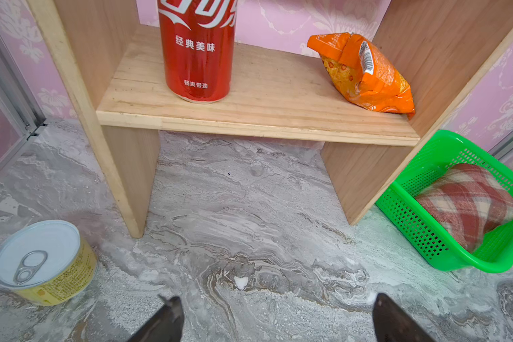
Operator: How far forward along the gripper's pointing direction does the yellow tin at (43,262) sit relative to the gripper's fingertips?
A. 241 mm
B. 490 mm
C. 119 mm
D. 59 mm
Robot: C
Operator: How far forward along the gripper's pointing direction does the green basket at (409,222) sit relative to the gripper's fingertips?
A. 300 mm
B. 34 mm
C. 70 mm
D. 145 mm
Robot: A
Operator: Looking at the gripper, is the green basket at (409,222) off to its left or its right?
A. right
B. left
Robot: A
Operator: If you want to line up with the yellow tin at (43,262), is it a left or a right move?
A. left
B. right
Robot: A
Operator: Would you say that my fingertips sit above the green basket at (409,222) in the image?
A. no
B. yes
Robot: A
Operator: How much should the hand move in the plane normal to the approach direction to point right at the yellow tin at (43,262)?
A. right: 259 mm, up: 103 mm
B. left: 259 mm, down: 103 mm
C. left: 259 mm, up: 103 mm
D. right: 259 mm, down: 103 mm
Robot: B
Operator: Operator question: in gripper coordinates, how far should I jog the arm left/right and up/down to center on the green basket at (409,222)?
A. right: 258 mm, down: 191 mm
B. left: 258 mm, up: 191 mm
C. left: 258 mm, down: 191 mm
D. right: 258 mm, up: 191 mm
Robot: A
